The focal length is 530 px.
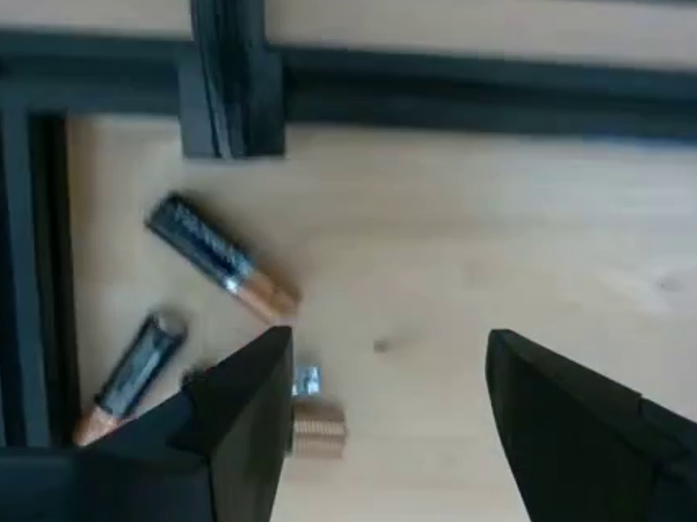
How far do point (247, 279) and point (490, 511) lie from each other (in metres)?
0.12

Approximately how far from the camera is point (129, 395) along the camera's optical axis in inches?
6.13

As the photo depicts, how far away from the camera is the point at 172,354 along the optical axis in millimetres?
160

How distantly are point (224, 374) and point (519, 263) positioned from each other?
0.11 metres

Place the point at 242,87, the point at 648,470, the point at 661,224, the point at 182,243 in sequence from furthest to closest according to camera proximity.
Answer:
the point at 661,224 > the point at 182,243 > the point at 242,87 > the point at 648,470

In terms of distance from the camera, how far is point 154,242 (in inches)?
6.21

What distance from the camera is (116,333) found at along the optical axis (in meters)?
0.16

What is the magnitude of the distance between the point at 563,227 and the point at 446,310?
0.144 feet

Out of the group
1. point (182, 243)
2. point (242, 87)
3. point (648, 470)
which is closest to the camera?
point (648, 470)

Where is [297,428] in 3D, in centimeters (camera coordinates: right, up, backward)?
(-1.7, -5.6, -17.5)

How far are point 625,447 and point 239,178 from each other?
12.3 centimetres

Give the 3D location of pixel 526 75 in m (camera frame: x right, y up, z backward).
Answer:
(0.046, 0.049, -0.140)

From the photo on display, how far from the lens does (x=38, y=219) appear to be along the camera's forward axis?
13.7 centimetres

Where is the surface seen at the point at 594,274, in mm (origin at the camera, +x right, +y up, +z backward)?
(77, -4, -169)

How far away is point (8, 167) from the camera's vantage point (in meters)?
0.13

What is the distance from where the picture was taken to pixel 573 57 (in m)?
0.15

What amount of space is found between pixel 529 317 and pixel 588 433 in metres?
0.11

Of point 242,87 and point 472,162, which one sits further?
point 472,162

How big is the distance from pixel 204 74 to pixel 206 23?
0.01 m

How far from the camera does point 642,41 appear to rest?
0.485ft

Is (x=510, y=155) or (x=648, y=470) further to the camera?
(x=510, y=155)

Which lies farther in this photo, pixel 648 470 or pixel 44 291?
pixel 44 291

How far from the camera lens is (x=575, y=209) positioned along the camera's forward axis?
164mm
